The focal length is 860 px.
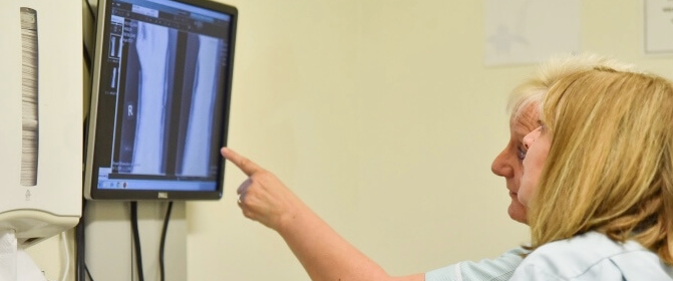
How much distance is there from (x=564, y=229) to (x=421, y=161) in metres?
1.35

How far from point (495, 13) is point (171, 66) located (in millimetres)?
1123

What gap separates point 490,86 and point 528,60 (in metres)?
0.13

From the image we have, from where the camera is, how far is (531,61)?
2.39 meters

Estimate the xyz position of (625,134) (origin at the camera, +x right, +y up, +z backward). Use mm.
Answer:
(396, 8, -1161)

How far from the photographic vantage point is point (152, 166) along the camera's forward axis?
1627 millimetres

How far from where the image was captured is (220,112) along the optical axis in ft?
5.79

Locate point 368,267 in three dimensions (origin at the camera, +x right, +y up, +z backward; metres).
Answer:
(0.06, -0.23, -1.52)

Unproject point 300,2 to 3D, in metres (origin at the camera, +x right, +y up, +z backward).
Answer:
(-0.09, 0.36, -2.23)

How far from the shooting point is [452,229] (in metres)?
2.46

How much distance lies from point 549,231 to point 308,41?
3.98ft

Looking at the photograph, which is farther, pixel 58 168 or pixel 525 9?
pixel 525 9

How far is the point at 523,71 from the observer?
2.40 m

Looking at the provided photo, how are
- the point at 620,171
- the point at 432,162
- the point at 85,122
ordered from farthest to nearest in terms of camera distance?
the point at 432,162
the point at 85,122
the point at 620,171

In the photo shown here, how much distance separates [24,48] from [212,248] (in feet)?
2.66

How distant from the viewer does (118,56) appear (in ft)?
4.99

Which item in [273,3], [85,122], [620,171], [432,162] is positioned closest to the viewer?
[620,171]

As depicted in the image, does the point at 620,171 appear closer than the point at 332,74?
Yes

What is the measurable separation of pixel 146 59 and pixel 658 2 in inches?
56.3

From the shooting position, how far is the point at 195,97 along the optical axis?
1705 millimetres

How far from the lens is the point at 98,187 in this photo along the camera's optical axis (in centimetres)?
151

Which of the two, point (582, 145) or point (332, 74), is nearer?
point (582, 145)

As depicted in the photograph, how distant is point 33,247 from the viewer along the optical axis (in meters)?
1.43
